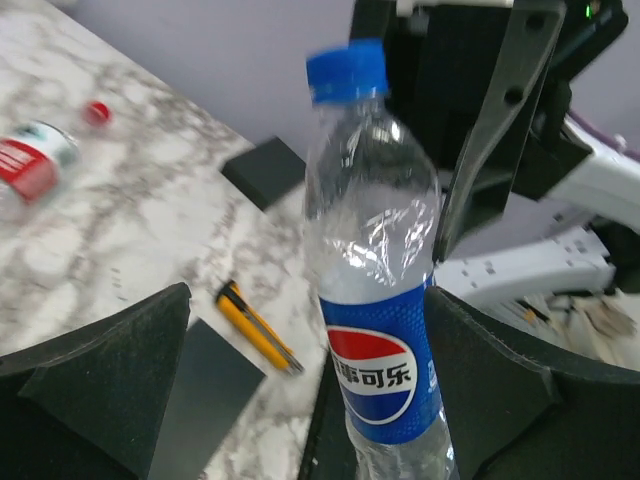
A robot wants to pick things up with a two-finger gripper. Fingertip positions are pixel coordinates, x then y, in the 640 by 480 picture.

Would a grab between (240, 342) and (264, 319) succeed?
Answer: Yes

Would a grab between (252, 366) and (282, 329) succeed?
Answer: Yes

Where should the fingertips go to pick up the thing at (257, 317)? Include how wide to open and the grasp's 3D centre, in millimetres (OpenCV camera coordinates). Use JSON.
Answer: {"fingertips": [[221, 330], [255, 303]], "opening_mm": 64, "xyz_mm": [-102, 87, 477]}

